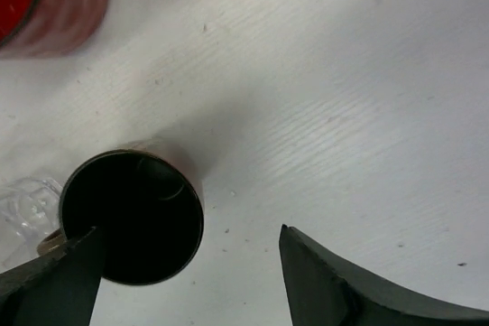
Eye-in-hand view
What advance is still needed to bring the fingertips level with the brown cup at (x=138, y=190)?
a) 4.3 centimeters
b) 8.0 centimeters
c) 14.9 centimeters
b
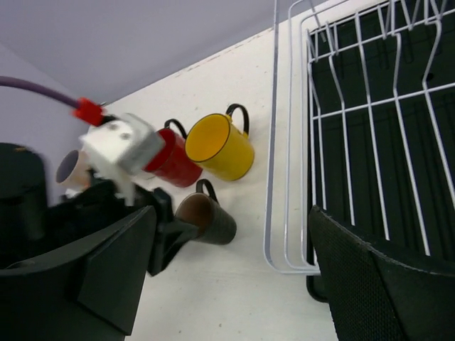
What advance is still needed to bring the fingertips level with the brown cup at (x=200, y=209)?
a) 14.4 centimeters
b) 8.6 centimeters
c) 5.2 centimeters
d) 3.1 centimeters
a
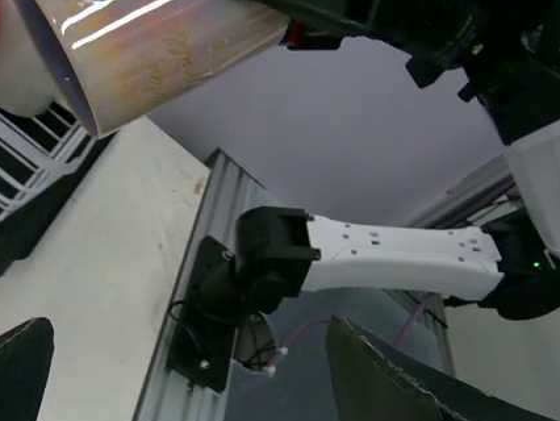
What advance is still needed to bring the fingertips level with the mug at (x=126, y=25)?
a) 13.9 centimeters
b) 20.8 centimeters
a
